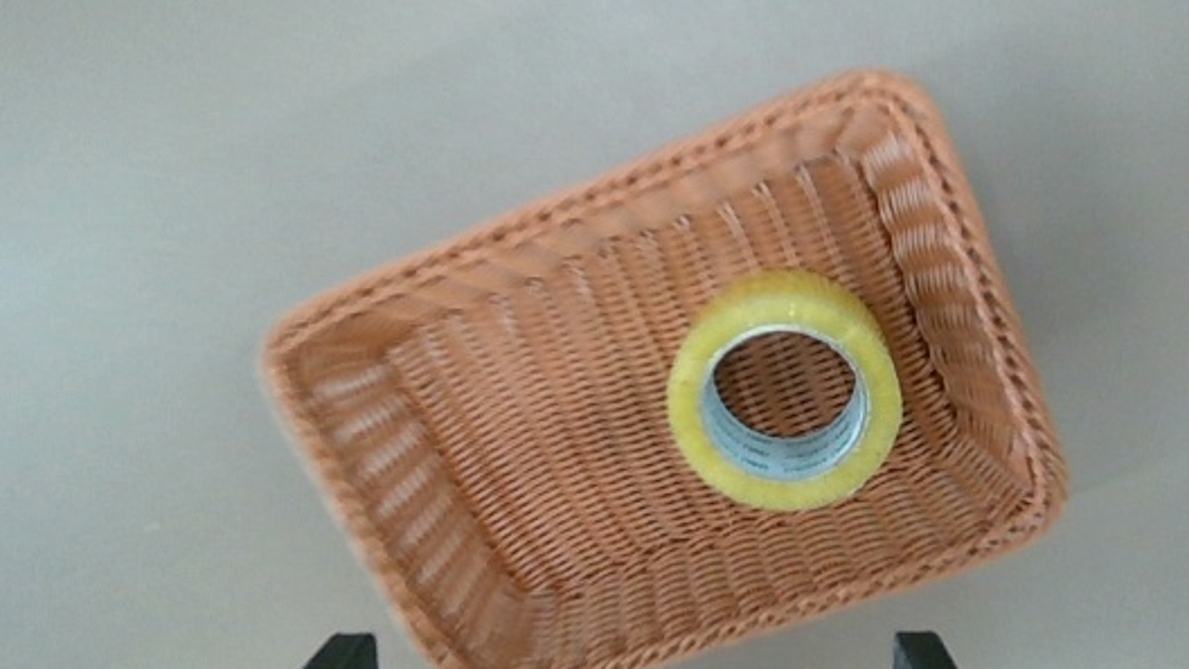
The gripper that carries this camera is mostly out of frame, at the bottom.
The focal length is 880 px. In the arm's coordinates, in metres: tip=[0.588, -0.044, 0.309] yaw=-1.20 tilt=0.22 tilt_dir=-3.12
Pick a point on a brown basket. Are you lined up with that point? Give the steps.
Brown basket: at (469, 393)
Where the gripper would land: (717, 273)
Gap right in the picture ≈ -0.136 m
Gap up in the picture ≈ -0.065 m
Picture right, in the arm's axes = (cos(yaw), sin(yaw)) = (cos(-1.20), sin(-1.20)) = (0.362, -0.932)
Picture up, in the arm's axes = (-sin(yaw), cos(yaw)) = (0.932, 0.362)
Move = gap right × picture right + gap up × picture up = -0.136 × (0.362, -0.932) + (-0.065) × (0.932, 0.362) = (-0.110, 0.103) m
New position = tip + move = (0.588, -0.044) + (-0.110, 0.103) = (0.478, 0.059) m
Length of the move = √((-0.110)² + 0.103²) = 0.151 m
Lined up (within 0.02 m)? 0.151 ≥ 0.02, so no
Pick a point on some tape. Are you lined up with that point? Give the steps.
Tape: at (769, 471)
Where the gripper would land: (717, 273)
Gap right in the picture ≈ 0.026 m
Gap up in the picture ≈ -0.090 m
Picture right, in the arm's axes = (cos(yaw), sin(yaw)) = (cos(-1.20), sin(-1.20)) = (0.362, -0.932)
Picture up, in the arm's axes = (-sin(yaw), cos(yaw)) = (0.932, 0.362)
Move = gap right × picture right + gap up × picture up = 0.026 × (0.362, -0.932) + (-0.090) × (0.932, 0.362) = (-0.074, -0.057) m
New position = tip + move = (0.588, -0.044) + (-0.074, -0.057) = (0.514, -0.101) m
Length of the move = √((-0.074)² + (-0.057)²) = 0.093 m
Lined up (within 0.02 m)? 0.093 ≥ 0.02, so no
